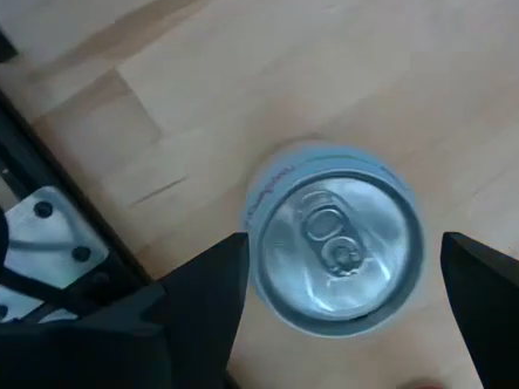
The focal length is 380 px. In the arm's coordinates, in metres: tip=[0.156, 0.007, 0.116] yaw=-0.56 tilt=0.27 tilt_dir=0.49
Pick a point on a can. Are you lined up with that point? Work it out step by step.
Can: at (332, 225)
Spot straight below the gripper: (315, 216)
Gap right in the image ≈ 0.006 m
Gap up in the image ≈ -0.004 m
Image right, in the arm's axes = (cos(yaw), sin(yaw)) = (cos(-0.56), sin(-0.56)) = (0.847, -0.531)
Image up, in the arm's axes = (-sin(yaw), cos(yaw)) = (0.531, 0.847)
Move = gap right × image right + gap up × image up = 0.006 × (0.847, -0.531) + (-0.004) × (0.531, 0.847) = (0.003, -0.007) m
New position = tip + move = (0.156, 0.007) + (0.003, -0.007) = (0.159, 0.000) m
Length of the move = √(0.003² + (-0.007)²) = 0.008 m
Lined up (within 0.02 m)? 0.008 < 0.02, so yes
